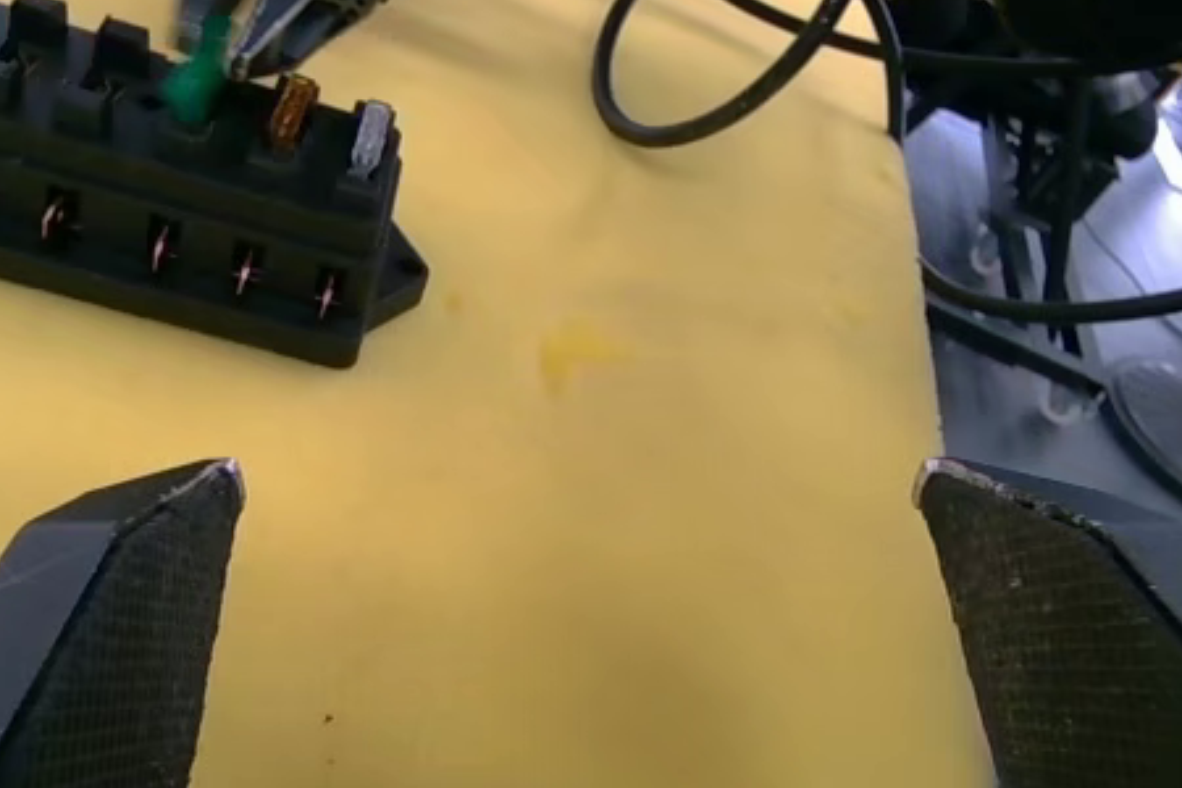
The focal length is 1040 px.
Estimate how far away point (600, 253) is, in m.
0.25
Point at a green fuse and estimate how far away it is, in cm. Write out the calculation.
Position in the image: (195, 85)
Edges: (178, 118), (222, 17)
Span in the image = sqrt((222 - 178)^2 + (118 - 17)^2) = 110 px
Actual span: about 1.9 cm
Depth = focal length * actual span / span in the image = 1040 * 1.9 / 110 = 18.0 cm
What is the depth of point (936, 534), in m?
0.10
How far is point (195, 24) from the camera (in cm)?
17.7
